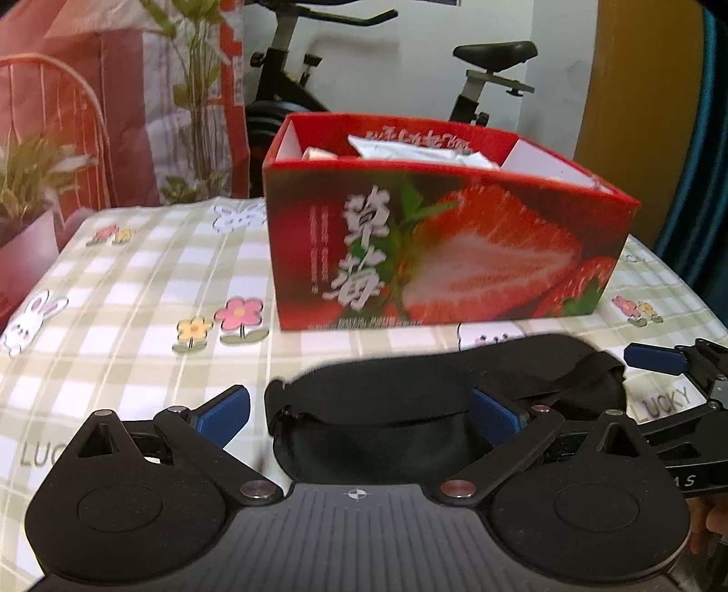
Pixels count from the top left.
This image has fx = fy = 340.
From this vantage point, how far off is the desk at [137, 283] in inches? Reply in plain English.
Roughly 11.4 inches.
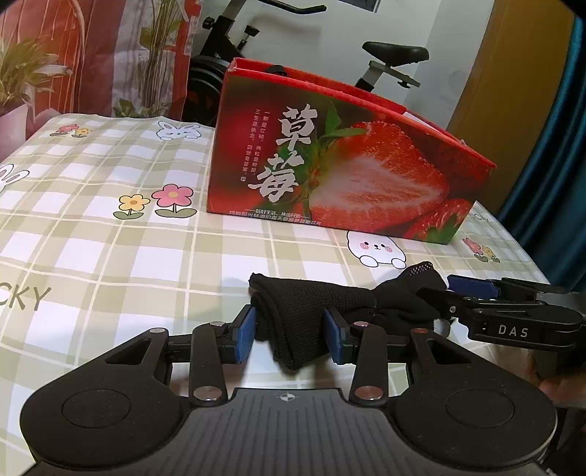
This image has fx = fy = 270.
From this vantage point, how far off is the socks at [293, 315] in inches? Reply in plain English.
Roughly 5.8 inches.
